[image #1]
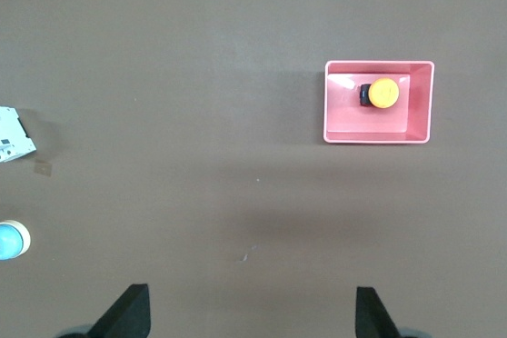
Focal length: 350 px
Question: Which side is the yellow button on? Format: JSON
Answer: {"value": "right"}

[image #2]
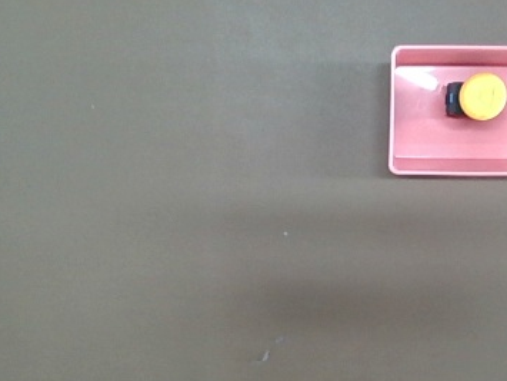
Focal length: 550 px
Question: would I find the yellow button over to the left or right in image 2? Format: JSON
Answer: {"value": "right"}

